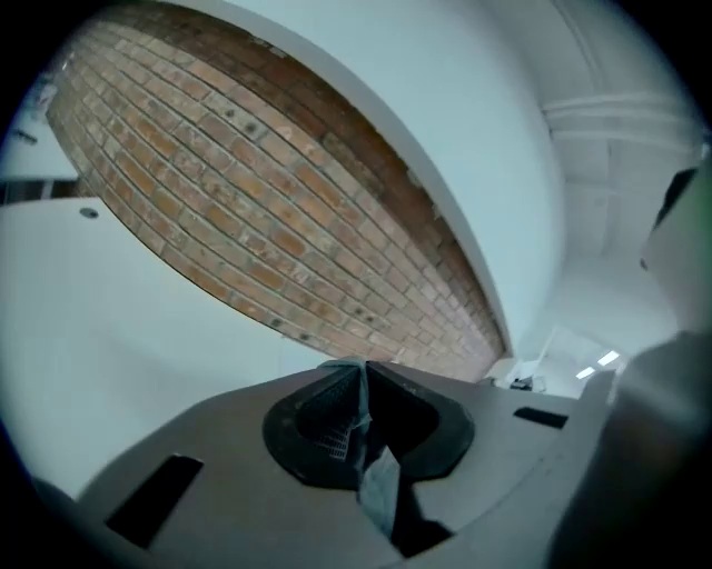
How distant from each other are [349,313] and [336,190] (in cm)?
39.6

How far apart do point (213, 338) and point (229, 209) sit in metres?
0.320

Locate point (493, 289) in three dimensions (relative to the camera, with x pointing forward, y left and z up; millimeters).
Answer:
(673, -639, -34)

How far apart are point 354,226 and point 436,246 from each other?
0.347 meters

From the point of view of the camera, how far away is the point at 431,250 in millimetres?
613

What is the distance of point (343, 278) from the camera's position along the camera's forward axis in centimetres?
52.5

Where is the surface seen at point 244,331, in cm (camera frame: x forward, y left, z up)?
(39.4, 31.2, -13.4)

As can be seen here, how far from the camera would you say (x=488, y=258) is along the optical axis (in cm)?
55.6

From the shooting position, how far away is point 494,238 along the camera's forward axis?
534mm

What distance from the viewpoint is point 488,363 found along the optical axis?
4.533 feet

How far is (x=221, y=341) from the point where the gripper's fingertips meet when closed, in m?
0.393

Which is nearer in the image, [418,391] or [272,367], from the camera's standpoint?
[418,391]

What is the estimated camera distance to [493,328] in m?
1.091

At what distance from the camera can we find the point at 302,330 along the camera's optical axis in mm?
532

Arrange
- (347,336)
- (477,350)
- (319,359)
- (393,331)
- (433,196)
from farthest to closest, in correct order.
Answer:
(477,350), (393,331), (347,336), (319,359), (433,196)

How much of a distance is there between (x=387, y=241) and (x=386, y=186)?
17.7 centimetres

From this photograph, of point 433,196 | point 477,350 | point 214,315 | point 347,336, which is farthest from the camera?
point 477,350

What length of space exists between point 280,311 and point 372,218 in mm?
403

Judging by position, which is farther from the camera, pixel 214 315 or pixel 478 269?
pixel 478 269

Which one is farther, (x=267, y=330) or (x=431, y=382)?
(x=267, y=330)

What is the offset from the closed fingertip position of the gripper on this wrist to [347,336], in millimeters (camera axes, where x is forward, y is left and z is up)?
(495, 51, -147)

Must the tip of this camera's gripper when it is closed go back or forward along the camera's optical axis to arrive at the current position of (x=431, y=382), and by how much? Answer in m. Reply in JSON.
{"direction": "back", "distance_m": 0.037}

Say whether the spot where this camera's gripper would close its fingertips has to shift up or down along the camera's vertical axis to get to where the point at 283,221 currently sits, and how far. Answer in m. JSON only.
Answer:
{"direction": "up", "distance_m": 0.216}

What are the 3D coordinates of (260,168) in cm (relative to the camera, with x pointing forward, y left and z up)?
(34.3, 25.1, 29.3)

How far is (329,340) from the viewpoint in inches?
23.01

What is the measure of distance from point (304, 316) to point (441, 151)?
0.627 m

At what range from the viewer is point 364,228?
19.53 inches
